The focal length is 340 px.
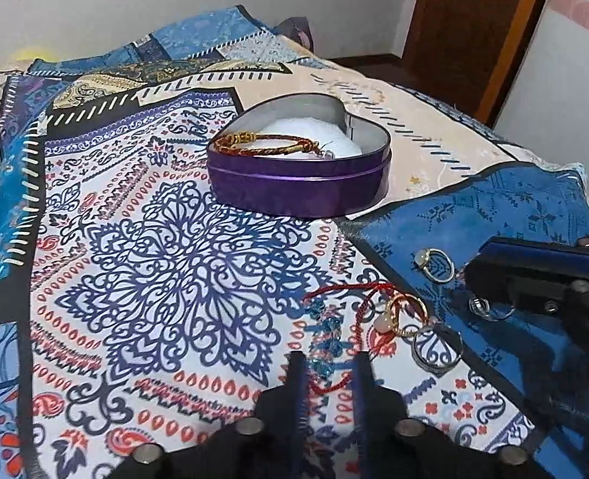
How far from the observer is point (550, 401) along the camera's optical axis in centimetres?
9.9

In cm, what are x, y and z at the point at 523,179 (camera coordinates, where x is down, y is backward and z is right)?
(-4.9, -20.1, 16.3)

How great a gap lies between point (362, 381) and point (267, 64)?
332mm

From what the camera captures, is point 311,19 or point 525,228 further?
point 311,19

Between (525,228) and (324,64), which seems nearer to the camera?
(525,228)

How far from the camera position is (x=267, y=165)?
165 millimetres

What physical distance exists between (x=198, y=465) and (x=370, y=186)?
0.501ft

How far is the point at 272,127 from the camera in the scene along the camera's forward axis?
0.216 meters

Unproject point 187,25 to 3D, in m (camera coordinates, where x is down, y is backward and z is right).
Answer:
(-0.479, -0.614, -0.248)

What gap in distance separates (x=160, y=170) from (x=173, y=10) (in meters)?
1.334

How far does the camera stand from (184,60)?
1.030 feet

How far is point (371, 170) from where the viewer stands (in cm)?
16.8

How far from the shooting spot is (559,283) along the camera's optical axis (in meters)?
0.089

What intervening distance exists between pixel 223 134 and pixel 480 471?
0.652 ft

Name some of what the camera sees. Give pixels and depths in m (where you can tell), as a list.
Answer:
- silver ring (437, 349)
- bed (122, 265): 0.157 m
- purple heart-shaped tin (300, 182): 0.166 m
- braided bracelet (265, 142)
- red cord bracelet (346, 308)
- gold ring (407, 308)

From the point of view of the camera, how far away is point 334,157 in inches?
7.44

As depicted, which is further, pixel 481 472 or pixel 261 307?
pixel 261 307

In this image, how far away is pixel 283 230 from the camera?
17.5 centimetres
